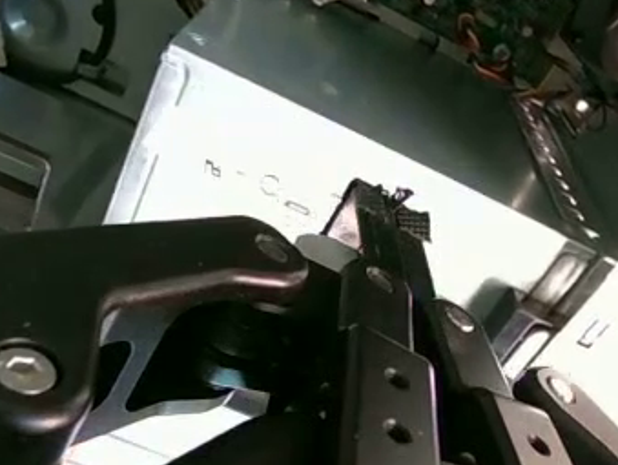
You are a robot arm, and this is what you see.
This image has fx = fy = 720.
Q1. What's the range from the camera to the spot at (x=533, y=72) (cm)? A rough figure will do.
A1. I'd estimate 32 cm.

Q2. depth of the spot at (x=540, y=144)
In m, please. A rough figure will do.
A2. Maybe 0.28 m.

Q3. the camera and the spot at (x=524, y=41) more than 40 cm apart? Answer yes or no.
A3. no

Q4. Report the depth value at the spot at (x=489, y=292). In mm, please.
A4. Maybe 224 mm.

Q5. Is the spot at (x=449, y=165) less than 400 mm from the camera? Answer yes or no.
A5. yes

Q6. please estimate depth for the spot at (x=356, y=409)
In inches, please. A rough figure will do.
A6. Looks like 3 in.

